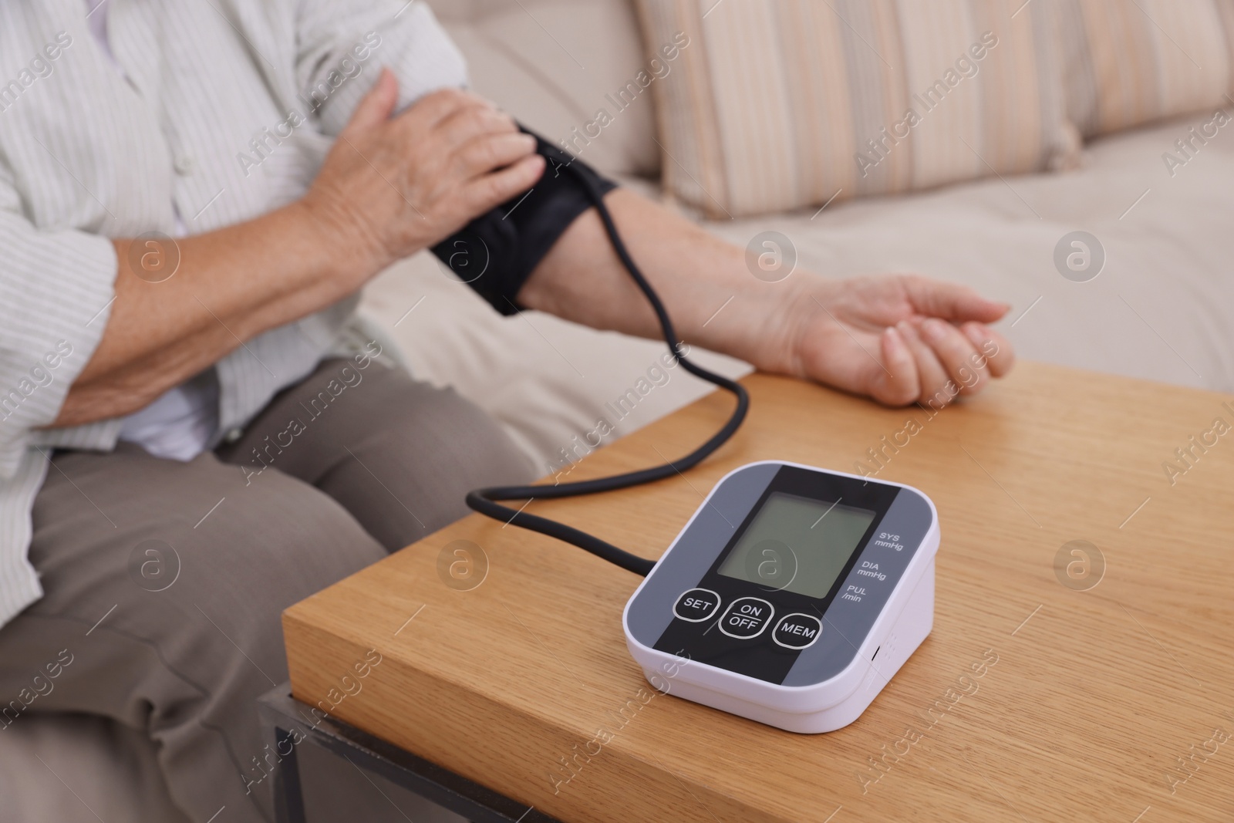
| approx. length of the lcd display screen | 6.6 centimeters |
| the lcd display screen - width | 4.5 centimeters |
| grip width for the blood pressure monitor | 11.0 centimeters |
| Euclidean distance the black blood pressure cuff @ (520,228) to the lcd display screen @ (797,544) | 39.2 centimeters |
| distance from camera to the lcd display screen | 62.1 centimeters |
| width across the black control panel | 6.9 centimeters |
